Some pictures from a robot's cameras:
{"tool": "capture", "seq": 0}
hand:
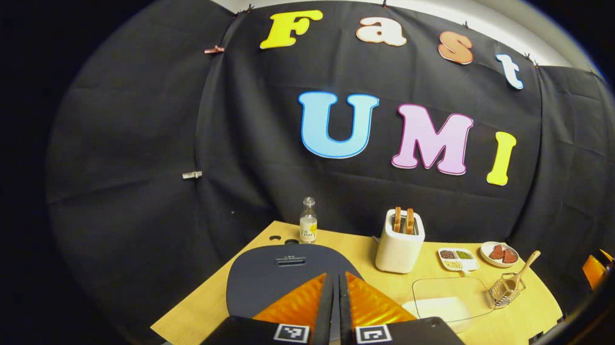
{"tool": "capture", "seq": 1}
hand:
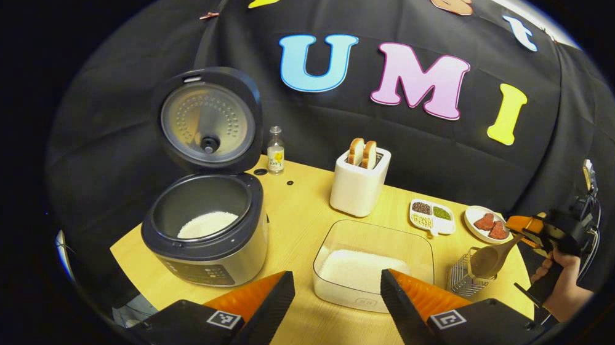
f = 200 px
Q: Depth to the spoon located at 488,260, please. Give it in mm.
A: 210 millimetres
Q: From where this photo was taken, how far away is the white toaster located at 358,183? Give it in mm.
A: 479 millimetres
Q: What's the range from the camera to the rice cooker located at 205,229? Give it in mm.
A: 358 millimetres
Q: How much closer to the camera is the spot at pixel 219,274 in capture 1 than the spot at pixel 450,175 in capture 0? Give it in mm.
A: 441 millimetres
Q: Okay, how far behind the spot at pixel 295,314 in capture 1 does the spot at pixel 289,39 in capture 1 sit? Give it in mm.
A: 406 millimetres
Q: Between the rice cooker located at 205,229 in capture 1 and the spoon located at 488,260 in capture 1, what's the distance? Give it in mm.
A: 572 millimetres
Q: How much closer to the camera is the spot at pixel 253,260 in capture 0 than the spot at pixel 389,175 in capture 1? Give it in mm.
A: 453 millimetres
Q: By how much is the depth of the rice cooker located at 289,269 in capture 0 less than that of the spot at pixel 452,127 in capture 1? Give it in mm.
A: 295 millimetres
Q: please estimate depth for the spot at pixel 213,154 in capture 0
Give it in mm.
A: 873 millimetres
